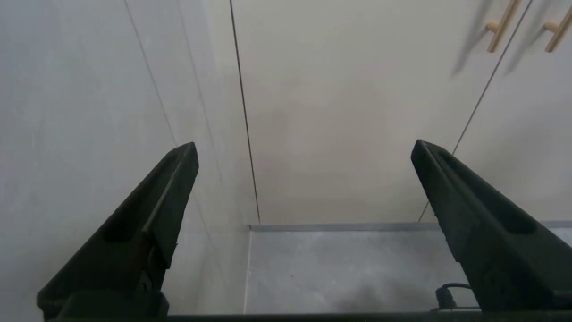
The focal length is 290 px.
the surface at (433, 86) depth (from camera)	50.5 cm
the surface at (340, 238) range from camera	80.9 cm
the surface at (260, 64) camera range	49.1 cm
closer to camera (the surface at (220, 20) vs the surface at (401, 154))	the surface at (220, 20)
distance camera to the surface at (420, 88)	50.6 cm
